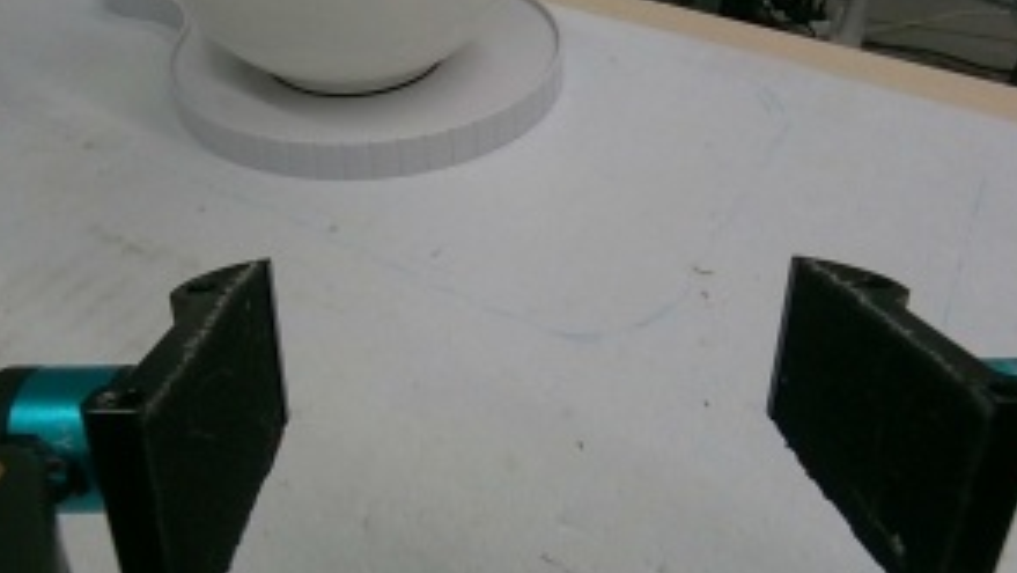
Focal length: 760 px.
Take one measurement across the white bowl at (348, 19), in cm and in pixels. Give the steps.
Physical size ≈ 10.6 cm
Edges: (189, 13), (484, 13)
Size in pixels = 484 − 189 = 295 px
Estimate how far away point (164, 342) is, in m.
0.086
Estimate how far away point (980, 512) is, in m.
0.076
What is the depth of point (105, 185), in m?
0.277
